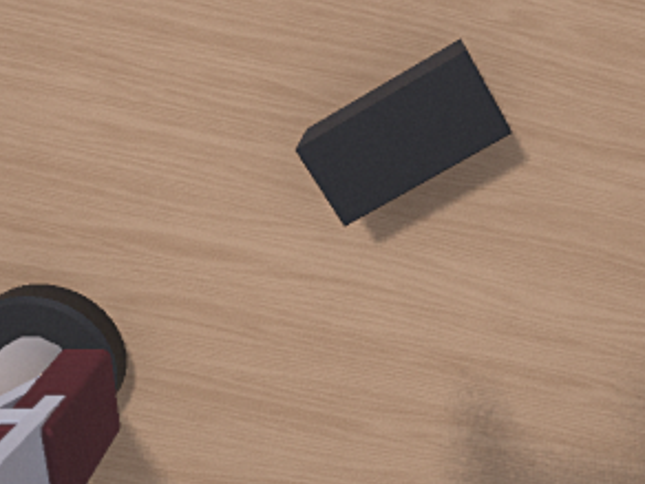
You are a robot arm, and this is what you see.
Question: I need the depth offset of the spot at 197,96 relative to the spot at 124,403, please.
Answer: -0.071 meters

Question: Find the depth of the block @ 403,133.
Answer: 0.388 meters

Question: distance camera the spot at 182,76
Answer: 0.441 meters

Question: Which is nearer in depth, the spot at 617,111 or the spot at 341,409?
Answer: the spot at 617,111

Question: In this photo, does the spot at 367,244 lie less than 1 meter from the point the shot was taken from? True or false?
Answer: true

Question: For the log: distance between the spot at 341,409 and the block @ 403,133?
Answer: 0.193 meters

